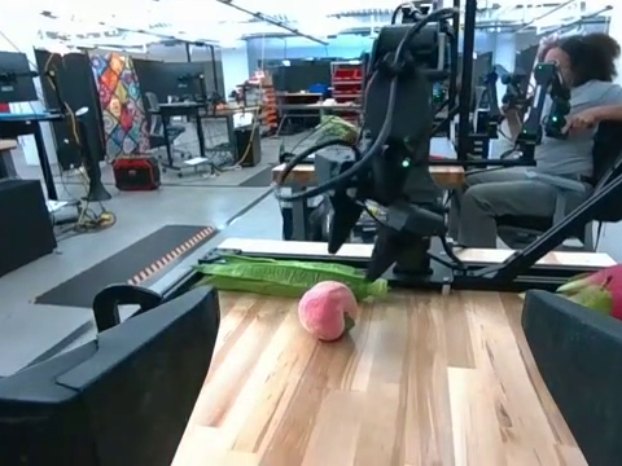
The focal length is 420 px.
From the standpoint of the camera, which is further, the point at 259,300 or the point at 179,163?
the point at 179,163

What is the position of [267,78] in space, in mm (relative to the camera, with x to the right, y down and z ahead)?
(-537, -1959, 5363)

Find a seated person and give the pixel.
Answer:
[573,117]

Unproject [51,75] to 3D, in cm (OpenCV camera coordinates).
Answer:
(-226.3, -137.8, 382.5)

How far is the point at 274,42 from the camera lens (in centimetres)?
529.0

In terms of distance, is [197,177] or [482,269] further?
[197,177]

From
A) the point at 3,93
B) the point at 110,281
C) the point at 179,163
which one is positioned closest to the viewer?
the point at 110,281

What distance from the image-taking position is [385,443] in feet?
1.246

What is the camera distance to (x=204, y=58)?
546.7 centimetres

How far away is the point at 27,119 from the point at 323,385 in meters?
4.246

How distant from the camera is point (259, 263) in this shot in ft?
2.275

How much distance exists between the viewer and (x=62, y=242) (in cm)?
356.7

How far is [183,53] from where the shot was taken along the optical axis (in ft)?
17.991

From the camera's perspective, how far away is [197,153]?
6034 millimetres

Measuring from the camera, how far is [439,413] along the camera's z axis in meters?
0.408

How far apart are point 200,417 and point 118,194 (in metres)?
5.061

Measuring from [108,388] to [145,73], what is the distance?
620.4 centimetres

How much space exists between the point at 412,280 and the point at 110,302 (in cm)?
45.3
